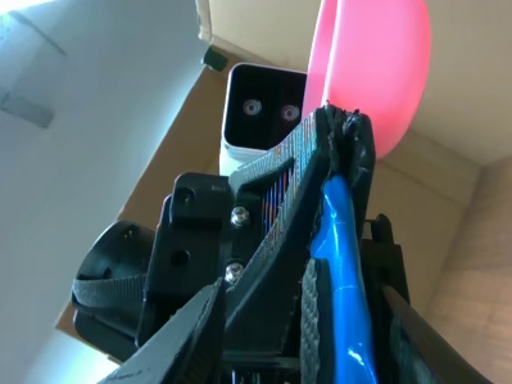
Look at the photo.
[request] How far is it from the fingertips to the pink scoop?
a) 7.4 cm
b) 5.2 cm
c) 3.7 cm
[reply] a)
